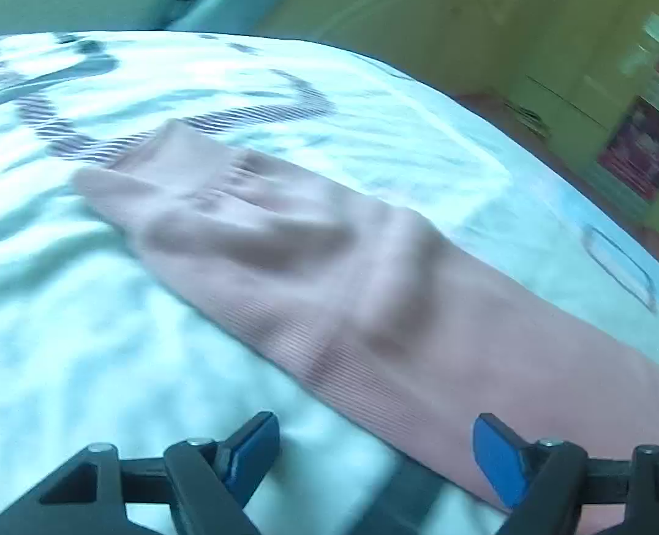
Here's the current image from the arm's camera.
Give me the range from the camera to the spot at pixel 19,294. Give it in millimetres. 151 mm
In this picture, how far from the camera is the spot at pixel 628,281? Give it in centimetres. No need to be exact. 40 cm
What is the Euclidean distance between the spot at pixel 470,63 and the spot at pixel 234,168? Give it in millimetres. 1608 mm
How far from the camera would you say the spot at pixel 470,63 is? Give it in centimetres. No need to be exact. 157 cm
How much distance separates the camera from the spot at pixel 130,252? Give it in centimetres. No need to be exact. 19 cm
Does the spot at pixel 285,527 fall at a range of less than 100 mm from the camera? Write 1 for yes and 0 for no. 0
